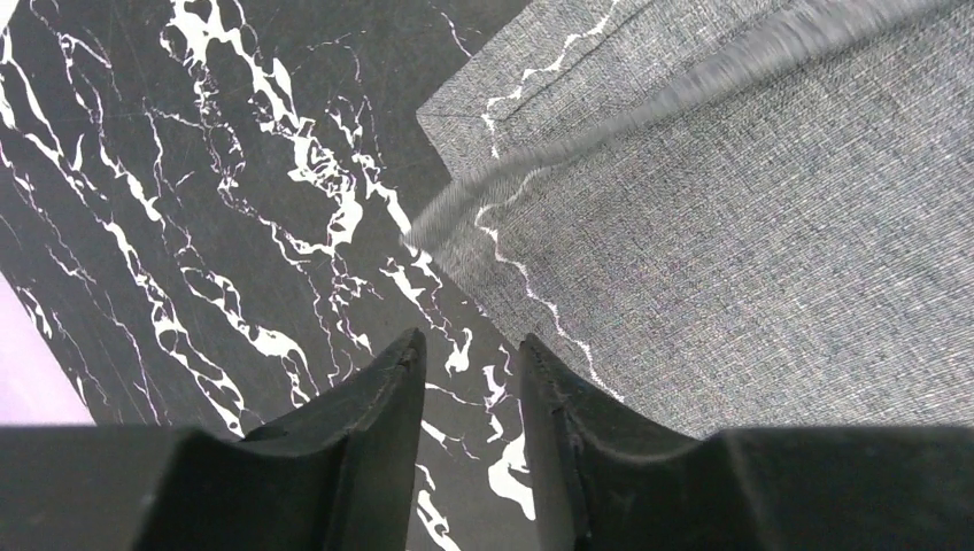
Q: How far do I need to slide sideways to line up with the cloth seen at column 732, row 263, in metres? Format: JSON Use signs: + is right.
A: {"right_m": 0.087}
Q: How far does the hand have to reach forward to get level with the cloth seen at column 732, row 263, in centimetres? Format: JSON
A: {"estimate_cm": 2.7}
